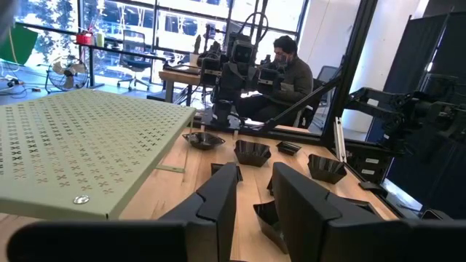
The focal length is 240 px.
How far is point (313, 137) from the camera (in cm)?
81.9
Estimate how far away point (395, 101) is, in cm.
76.4
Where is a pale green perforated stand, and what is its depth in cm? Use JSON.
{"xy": [88, 138], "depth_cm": 24.7}
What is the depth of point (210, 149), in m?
0.613
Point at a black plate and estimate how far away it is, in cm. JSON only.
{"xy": [204, 141], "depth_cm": 62.0}
